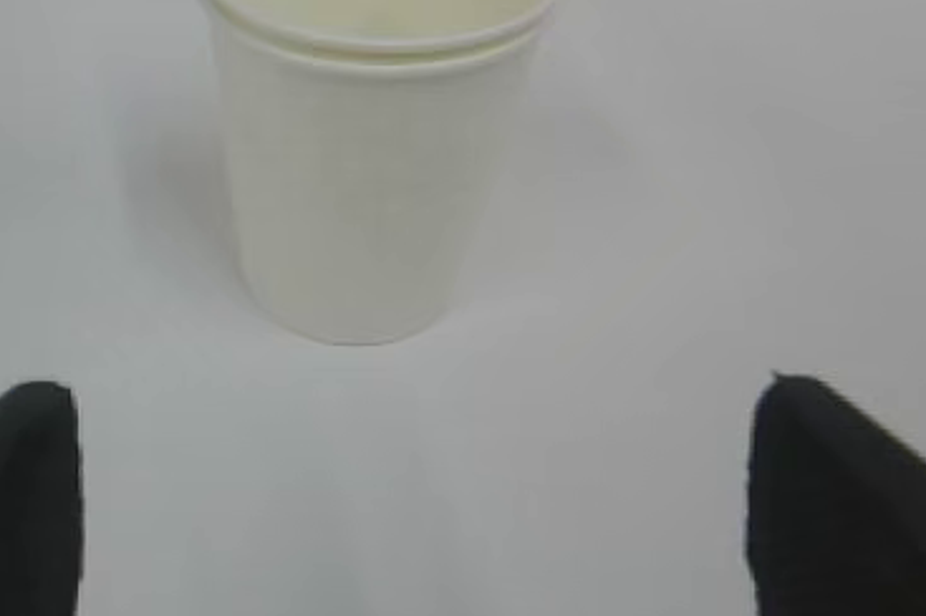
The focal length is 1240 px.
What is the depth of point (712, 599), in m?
0.238
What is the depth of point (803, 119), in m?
0.375
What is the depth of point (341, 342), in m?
0.282
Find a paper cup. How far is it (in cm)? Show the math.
Location: (379, 3)
Opposite edges: (214, 57), (497, 151)
Apparent size = √((497 - 214)² + (151 - 57)²) = 298 px
Actual size ≈ 6.2 cm
Depth = focal length · actual size / apparent size = 1240 · 6.2 / 298 = 25.8 cm
